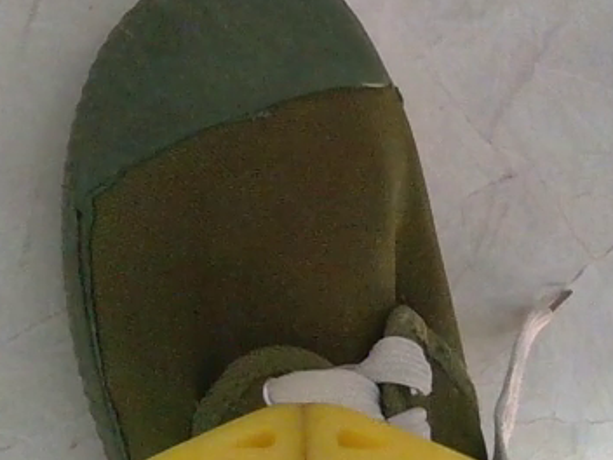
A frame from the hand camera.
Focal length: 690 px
Q1. From where this photo was taken, how far away is the surface at (603, 142)?
(1) 3 inches
(2) 6 inches
(3) 11 inches
A1. (3)

Q2. I need to know if the surface at (175, 122) is closer than 4 inches to the camera.
(1) No
(2) Yes
A2. (1)

Q3. Give me the range from the camera to the surface at (204, 155).
(1) 11 inches
(2) 6 inches
A3. (2)

Q4. Give me the range from the camera to the surface at (53, 49).
(1) 4 inches
(2) 7 inches
(3) 10 inches
A4. (2)

